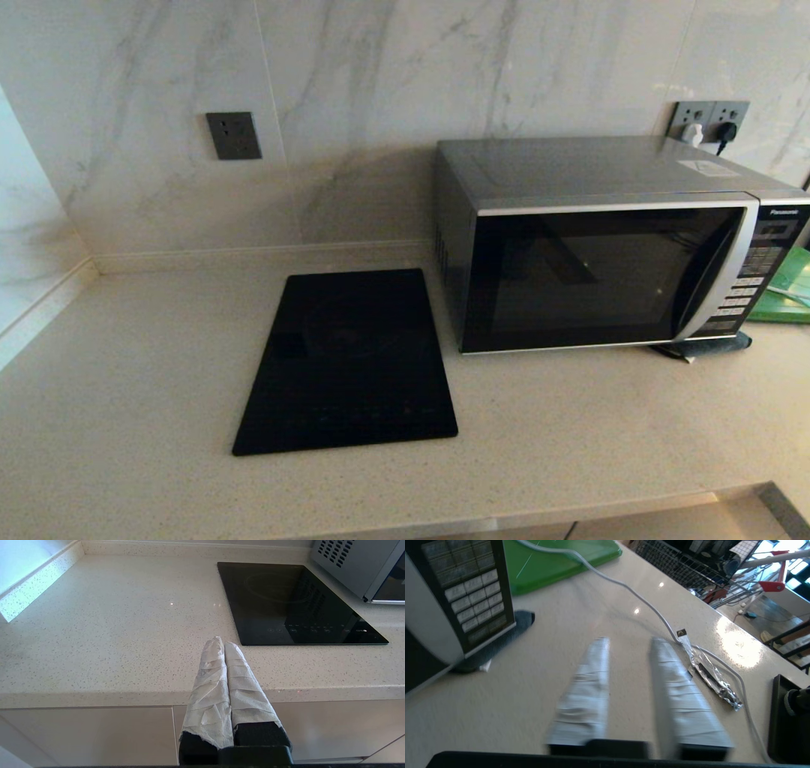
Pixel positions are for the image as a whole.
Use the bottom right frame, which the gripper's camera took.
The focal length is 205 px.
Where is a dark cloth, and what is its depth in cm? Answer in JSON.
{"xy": [500, 638], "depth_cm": 36.6}
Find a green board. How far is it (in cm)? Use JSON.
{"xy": [556, 562], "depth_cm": 50.7}
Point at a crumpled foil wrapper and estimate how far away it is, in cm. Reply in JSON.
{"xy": [713, 679], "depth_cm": 47.0}
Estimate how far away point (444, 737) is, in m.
0.29
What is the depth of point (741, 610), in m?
2.30
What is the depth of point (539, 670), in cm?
37.6
